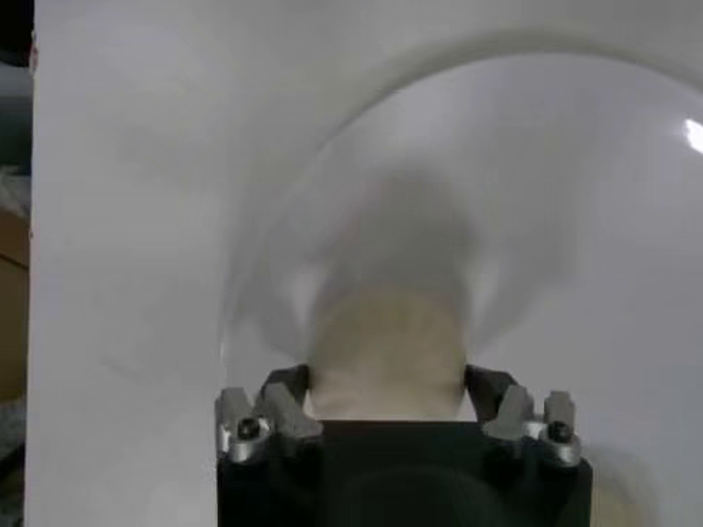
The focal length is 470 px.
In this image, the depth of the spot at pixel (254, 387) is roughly 9 in.
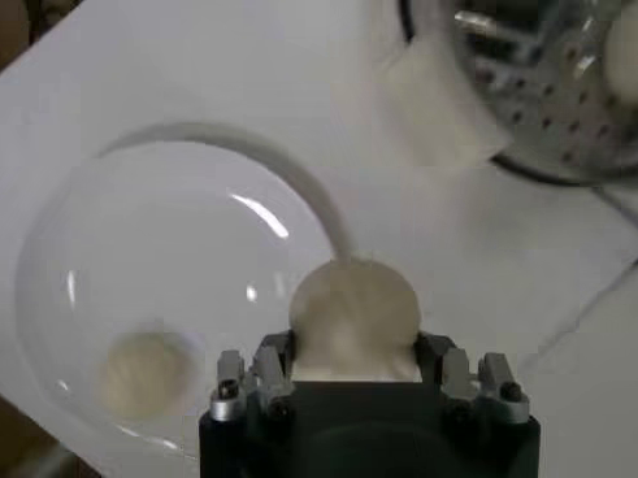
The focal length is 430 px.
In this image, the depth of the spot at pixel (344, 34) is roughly 17 in.
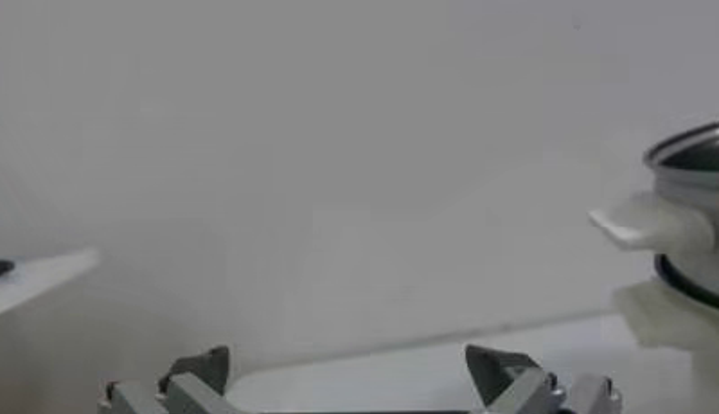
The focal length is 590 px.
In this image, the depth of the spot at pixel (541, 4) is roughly 26 in.
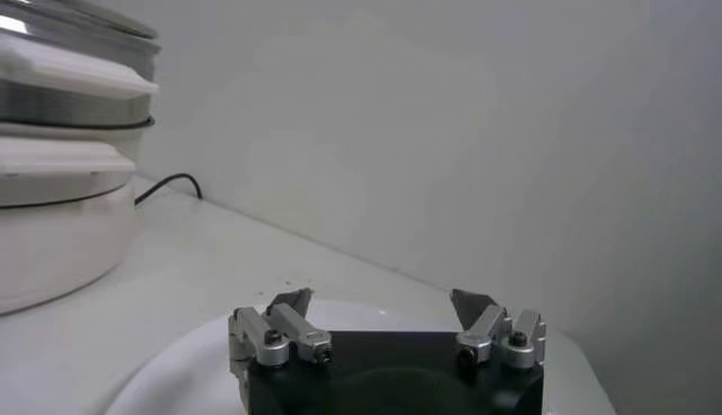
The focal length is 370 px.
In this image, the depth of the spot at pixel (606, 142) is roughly 18 in.
